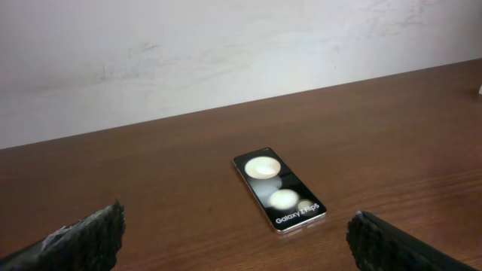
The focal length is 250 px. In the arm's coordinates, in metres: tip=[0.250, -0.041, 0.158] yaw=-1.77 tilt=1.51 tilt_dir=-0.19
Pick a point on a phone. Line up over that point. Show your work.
Phone: at (291, 206)
Spot straight below the gripper: below the image
Error right in the image ≈ 0.043 m
Error up in the image ≈ 0.162 m
Image right, in the arm's axes = (cos(yaw), sin(yaw)) = (cos(-1.77), sin(-1.77)) = (-0.198, -0.980)
Image up, in the arm's axes = (-sin(yaw), cos(yaw)) = (0.980, -0.198)
Move = error right × image right + error up × image up = 0.043 × (-0.198, -0.980) + 0.162 × (0.980, -0.198) = (0.150, -0.074) m
Target = tip + move = (0.250, -0.041) + (0.150, -0.074) = (0.400, -0.115) m
Length of the move = √(0.150² + (-0.074)²) = 0.167 m
Lined up before the move (within 0.02 m)? 0.167 ≥ 0.02, so no
